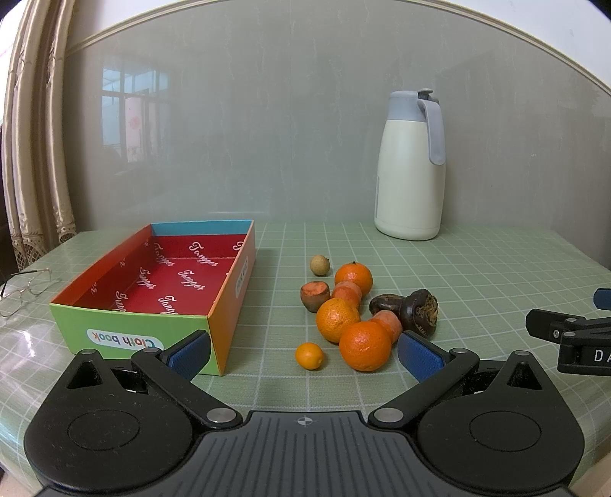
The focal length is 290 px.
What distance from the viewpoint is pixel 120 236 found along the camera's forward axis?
53.1 centimetres

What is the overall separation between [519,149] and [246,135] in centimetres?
66.6

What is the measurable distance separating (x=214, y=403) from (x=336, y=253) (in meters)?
0.386

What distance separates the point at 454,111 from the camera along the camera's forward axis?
0.509m

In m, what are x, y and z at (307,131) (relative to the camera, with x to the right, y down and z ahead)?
(0.005, -0.275, 0.546)

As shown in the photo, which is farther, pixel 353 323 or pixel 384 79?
pixel 384 79

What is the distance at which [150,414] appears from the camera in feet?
0.180

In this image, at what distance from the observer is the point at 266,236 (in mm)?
516

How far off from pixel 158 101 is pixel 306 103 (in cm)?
34.1

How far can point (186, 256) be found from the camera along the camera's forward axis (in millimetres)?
417

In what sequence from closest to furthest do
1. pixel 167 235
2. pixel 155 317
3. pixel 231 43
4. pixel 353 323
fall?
1. pixel 155 317
2. pixel 353 323
3. pixel 167 235
4. pixel 231 43

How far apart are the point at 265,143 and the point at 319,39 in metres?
0.263

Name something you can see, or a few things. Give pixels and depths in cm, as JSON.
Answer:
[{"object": "tiny kumquat", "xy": [309, 356], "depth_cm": 21.6}, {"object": "white thermos jug", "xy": [411, 168], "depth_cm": 44.5}, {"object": "dark wrinkled fruit", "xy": [420, 312], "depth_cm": 23.6}, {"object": "small tan longan", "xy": [319, 265], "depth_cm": 36.4}, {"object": "open cardboard box", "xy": [229, 291], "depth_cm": 24.6}]

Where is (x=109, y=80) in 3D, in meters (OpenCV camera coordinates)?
(-0.494, -0.463, 0.478)

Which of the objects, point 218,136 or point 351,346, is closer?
point 351,346

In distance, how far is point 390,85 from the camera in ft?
1.633

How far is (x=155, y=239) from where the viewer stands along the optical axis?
1.324 feet

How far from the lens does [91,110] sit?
50.5cm
